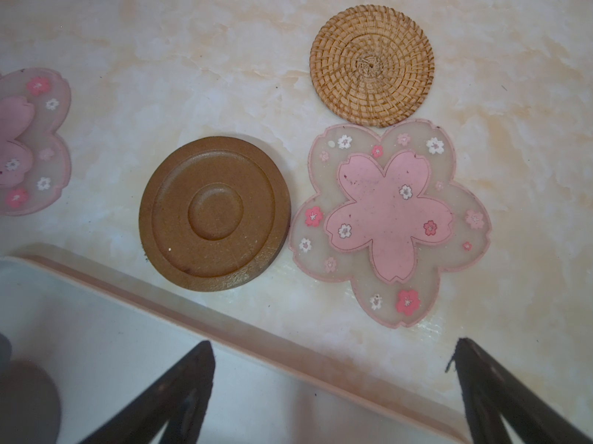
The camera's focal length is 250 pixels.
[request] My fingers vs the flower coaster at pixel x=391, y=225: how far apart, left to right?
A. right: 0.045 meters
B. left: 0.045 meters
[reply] A.
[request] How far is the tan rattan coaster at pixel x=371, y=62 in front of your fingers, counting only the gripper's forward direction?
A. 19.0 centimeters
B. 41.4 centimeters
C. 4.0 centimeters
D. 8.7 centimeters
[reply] A.
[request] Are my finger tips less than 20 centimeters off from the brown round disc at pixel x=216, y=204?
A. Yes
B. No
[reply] A.
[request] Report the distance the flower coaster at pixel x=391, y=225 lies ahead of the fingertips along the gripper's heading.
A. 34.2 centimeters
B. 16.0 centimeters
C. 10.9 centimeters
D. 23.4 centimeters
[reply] C.
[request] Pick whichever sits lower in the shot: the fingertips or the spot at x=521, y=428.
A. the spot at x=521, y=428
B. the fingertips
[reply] A.
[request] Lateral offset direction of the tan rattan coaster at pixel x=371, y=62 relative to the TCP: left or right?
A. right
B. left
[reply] A.
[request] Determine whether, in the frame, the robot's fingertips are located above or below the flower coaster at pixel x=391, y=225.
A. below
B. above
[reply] A.
